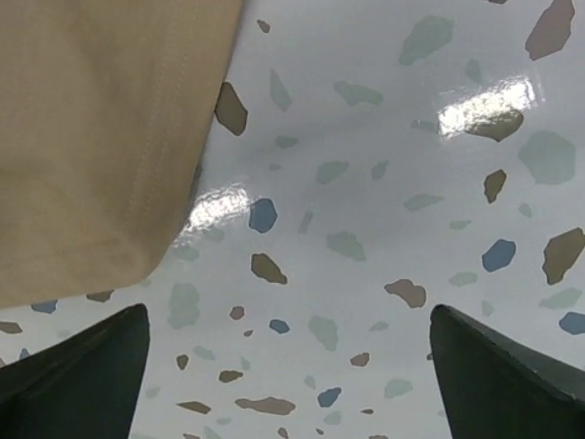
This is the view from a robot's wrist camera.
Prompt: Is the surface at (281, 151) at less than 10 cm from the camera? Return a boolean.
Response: False

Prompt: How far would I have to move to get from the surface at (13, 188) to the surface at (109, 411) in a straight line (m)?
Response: roughly 0.143 m

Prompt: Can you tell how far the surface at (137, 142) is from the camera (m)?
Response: It's 0.203 m away.

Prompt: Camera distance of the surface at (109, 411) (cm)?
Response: 11.4 cm from the camera.

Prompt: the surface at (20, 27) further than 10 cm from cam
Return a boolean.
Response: True

